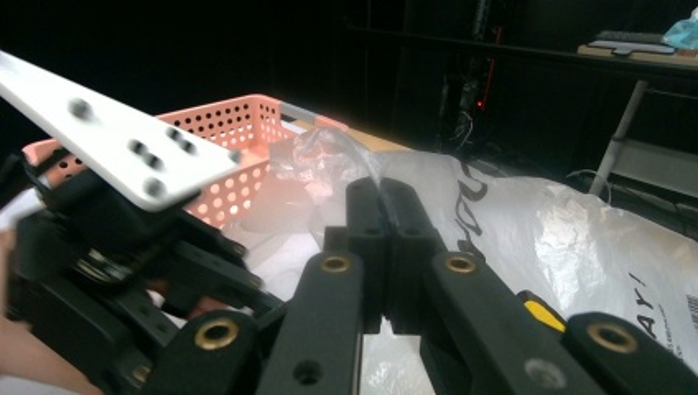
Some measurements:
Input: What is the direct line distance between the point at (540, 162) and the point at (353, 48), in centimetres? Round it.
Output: 102 cm
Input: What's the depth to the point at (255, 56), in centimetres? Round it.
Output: 137 cm
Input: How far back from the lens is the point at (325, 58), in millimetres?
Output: 1480 mm
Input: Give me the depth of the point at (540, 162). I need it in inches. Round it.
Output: 66 in
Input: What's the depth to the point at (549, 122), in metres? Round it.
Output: 1.61 m
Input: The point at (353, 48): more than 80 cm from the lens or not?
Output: yep
